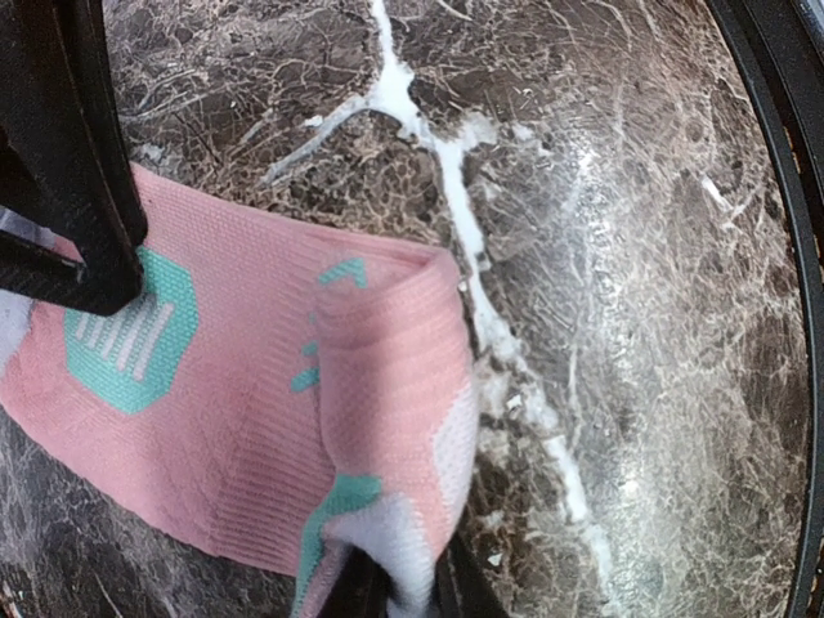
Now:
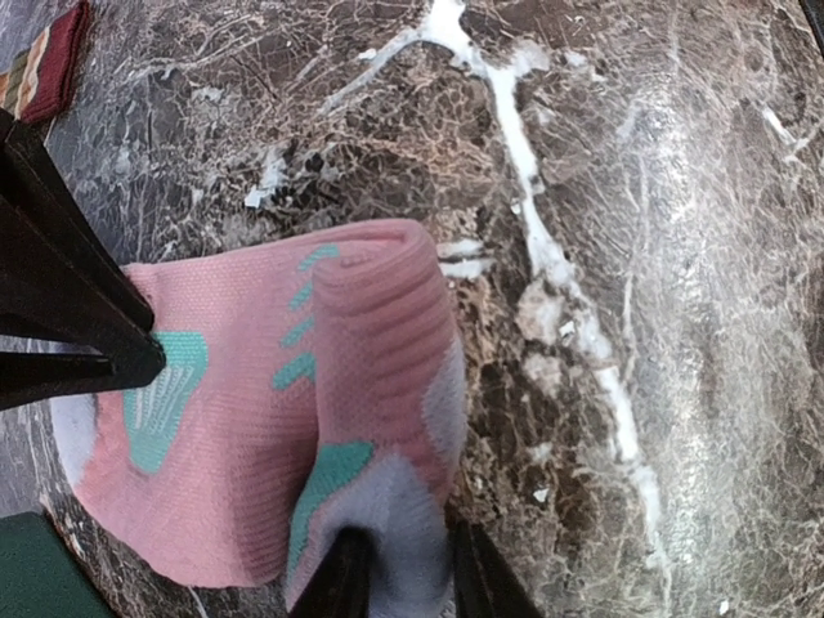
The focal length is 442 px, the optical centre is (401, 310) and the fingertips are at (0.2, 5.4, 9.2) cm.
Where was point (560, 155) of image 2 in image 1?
[506, 231]
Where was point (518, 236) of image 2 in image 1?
[464, 313]
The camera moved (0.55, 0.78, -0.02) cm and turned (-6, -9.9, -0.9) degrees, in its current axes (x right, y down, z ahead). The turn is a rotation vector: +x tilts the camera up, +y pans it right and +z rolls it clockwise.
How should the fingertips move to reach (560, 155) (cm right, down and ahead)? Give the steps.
Match in image 1: (506, 231)
Lens distortion: too large to triangulate
Depth: about 9.8 cm
Right of the camera: about 3.9 cm
Down from the camera: about -3.8 cm
From the fingertips = (right, down, depth) - fingertips = (3.9, -3.8, 9.8) - (0.2, 5.4, 9.2) = (3.7, -9.2, 0.6) cm
Between the fingers? no
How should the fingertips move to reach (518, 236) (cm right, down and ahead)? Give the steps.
Match in image 1: (464, 313)
Lens distortion: too large to triangulate
Depth: about 10.2 cm
Right of the camera = (x - centre x) * depth / focal length = (518 - 401) * 10.2 / 442 = 2.7 cm
Down from the camera = (y - centre y) * depth / focal length = (236 - 310) * 10.2 / 442 = -1.7 cm
From the fingertips = (right, down, depth) - fingertips = (2.7, -1.7, 10.2) - (0.2, 5.4, 9.2) = (2.5, -7.1, 1.0) cm
Between the fingers? no
